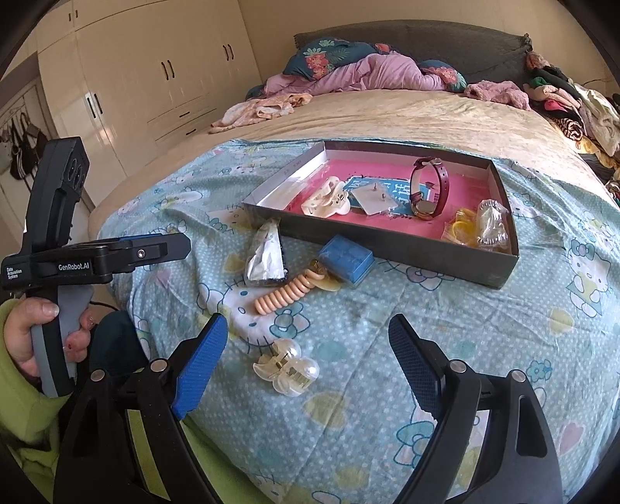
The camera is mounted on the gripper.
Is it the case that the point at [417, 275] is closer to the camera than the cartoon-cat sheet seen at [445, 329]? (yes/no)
no

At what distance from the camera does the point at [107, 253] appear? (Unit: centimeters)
approximately 9.2 cm

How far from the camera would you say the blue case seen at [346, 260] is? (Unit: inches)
approximately 7.9 in

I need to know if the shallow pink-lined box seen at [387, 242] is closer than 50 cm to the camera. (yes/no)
yes

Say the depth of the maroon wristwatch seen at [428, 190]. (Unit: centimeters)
approximately 28.6 cm

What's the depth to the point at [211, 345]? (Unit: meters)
approximately 0.096 m

